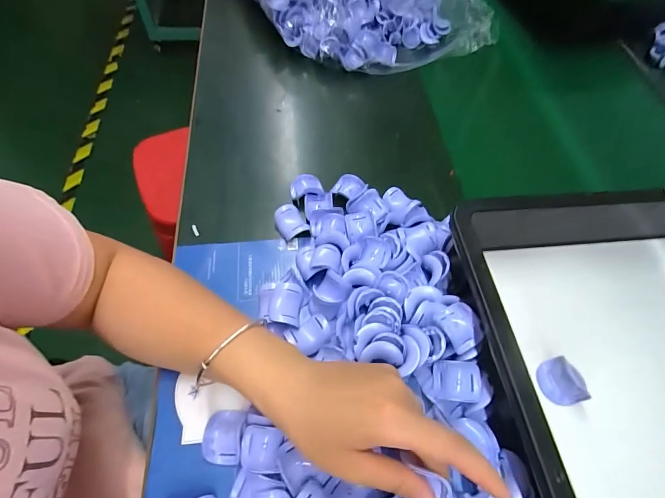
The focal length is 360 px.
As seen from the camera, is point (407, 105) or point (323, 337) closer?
point (323, 337)

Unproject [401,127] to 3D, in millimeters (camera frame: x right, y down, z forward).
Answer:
(114, -203, 596)

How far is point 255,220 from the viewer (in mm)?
501

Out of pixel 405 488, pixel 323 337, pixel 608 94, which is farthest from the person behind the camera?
pixel 608 94

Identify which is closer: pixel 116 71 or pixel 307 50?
pixel 307 50

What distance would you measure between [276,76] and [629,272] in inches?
21.43

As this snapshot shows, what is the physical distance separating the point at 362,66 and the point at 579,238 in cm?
36.3

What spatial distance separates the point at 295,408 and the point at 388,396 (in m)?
0.058

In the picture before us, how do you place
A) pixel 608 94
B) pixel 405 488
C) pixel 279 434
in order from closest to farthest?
pixel 405 488
pixel 279 434
pixel 608 94

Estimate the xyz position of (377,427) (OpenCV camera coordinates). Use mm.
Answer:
(26, 101, 201)

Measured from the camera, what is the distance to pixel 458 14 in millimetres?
550

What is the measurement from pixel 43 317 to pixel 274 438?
0.637ft

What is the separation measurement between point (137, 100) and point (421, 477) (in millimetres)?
2030

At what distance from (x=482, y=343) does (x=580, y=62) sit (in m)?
0.632

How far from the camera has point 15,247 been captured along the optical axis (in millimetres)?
236

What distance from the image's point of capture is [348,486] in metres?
0.268

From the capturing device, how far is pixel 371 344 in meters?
0.300

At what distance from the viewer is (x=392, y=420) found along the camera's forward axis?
0.201 m

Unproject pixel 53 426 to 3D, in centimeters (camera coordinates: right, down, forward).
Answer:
(-16.3, 10.4, 20.9)

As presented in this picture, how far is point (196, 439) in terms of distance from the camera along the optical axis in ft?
0.941

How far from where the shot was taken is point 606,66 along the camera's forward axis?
0.627 metres

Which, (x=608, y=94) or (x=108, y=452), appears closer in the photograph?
(x=108, y=452)

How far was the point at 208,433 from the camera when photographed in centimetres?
28.3
